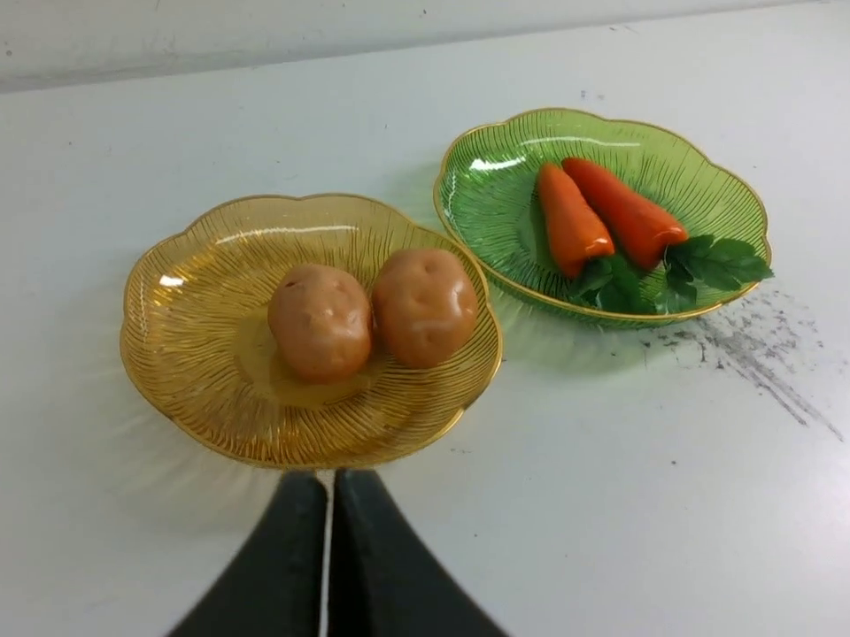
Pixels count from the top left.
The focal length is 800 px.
How far is it from the carrots near (570, 222) over to the potato near (320, 322)?
a: 23 centimetres b: 34 centimetres
a
Depth estimate for the green plate near (495, 203), please.
a: 65 centimetres b: 200 centimetres c: 95 centimetres d: 138 centimetres
a
the potato, width
a: 3 centimetres b: 6 centimetres
b
What depth does the camera see the amber plate near (185, 336) at?
a: 104 centimetres b: 54 centimetres
b
Say the depth of the carrots.
a: 92 centimetres b: 141 centimetres c: 39 centimetres d: 60 centimetres
d
